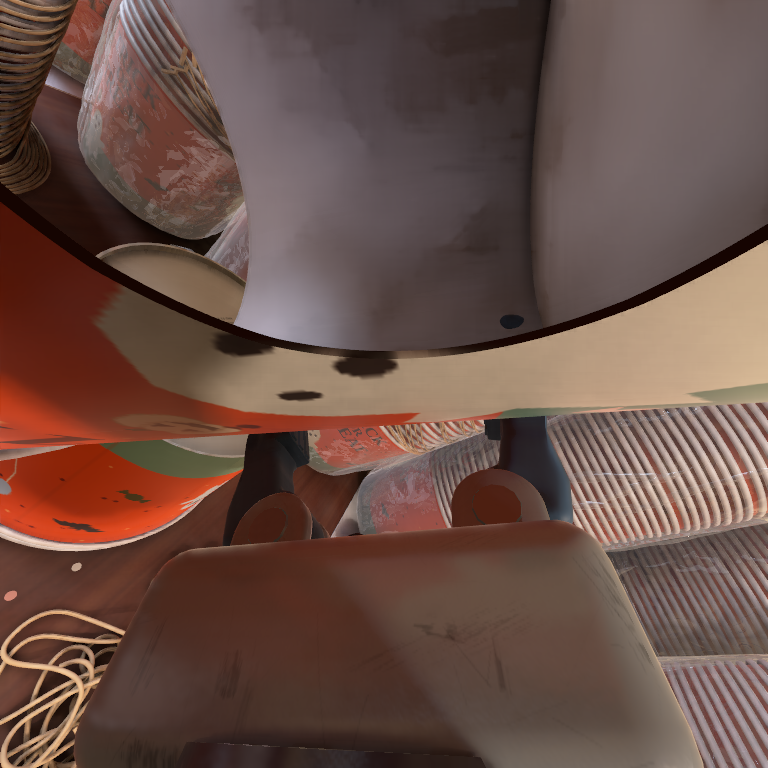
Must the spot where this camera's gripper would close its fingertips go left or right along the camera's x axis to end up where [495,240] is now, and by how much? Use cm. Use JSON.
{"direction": "right", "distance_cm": 4.0}

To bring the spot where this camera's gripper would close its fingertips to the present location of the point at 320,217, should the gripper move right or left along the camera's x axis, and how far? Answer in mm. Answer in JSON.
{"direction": "left", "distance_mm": 32}

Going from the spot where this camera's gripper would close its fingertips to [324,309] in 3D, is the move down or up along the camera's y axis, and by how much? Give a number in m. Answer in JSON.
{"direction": "up", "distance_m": 0.023}

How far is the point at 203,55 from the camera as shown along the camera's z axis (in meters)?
0.124

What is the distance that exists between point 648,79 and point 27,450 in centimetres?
14.0

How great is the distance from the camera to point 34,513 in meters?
0.174

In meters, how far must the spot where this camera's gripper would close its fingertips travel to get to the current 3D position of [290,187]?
0.098

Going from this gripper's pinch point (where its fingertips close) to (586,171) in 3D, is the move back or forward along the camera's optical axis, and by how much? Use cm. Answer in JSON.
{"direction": "back", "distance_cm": 5.7}

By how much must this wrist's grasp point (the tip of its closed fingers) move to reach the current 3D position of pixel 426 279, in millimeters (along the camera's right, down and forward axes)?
(14, -33, 1)

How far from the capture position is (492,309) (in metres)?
0.107

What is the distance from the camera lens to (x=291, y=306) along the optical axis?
0.142 metres

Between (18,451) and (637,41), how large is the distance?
14.4 centimetres

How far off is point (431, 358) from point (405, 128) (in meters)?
0.142

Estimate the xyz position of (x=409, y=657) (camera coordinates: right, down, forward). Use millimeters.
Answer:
(3, 32, 36)

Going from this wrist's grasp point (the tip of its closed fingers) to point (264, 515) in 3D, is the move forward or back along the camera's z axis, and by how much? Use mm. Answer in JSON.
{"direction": "back", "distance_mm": 50}

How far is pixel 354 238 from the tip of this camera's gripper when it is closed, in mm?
61

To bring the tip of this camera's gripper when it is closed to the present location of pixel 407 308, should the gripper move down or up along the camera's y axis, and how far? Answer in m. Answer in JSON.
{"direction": "up", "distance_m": 0.020}

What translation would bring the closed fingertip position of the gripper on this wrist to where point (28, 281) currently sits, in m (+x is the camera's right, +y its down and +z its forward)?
(-0.019, 0.004, -0.108)

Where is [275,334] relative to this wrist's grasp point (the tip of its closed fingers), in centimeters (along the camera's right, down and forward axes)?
(-4.9, -1.3, 1.2)

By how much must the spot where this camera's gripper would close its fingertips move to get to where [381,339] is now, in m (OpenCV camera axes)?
(-0.003, -0.007, -0.010)
